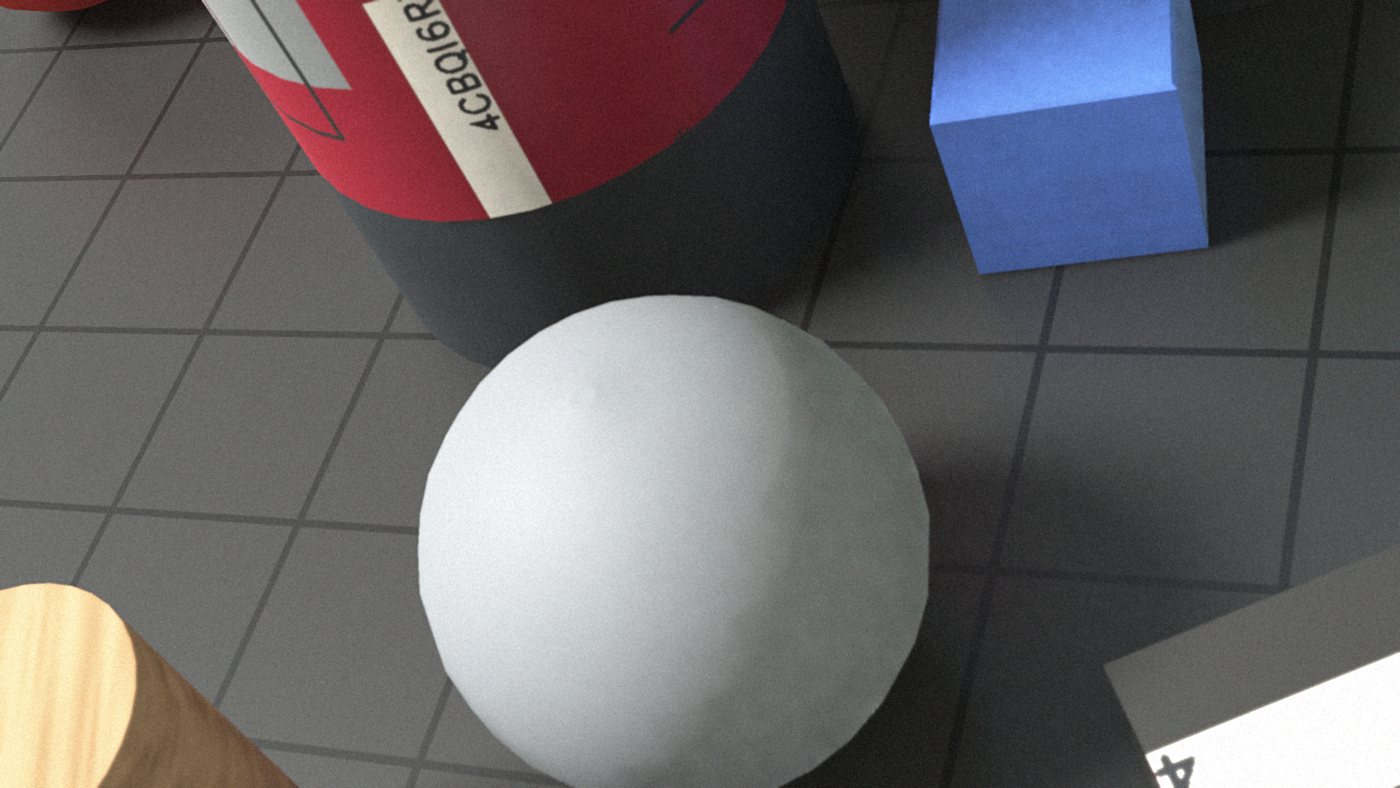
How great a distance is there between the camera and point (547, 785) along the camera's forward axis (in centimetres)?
28.1

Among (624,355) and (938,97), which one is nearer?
(624,355)

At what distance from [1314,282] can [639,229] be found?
0.335 feet

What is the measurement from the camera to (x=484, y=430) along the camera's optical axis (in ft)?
0.783

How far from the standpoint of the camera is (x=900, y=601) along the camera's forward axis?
0.239m

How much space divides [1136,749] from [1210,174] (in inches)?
4.00

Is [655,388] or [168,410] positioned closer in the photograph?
[655,388]

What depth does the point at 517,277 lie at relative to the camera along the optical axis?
309mm

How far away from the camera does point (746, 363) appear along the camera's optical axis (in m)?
0.236

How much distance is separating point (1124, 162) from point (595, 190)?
79 millimetres

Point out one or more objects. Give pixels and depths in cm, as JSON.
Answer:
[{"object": "block", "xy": [1071, 128], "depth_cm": 28.4}]

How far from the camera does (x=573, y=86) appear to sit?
0.281 m

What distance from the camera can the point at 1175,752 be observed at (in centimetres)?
23.4

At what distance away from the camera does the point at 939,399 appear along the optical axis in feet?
0.987

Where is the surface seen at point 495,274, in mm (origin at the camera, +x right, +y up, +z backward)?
(-32, 19, -310)

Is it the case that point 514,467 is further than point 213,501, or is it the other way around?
point 213,501

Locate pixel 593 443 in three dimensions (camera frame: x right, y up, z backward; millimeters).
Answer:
(-12, -6, -228)

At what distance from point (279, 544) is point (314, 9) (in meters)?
0.099
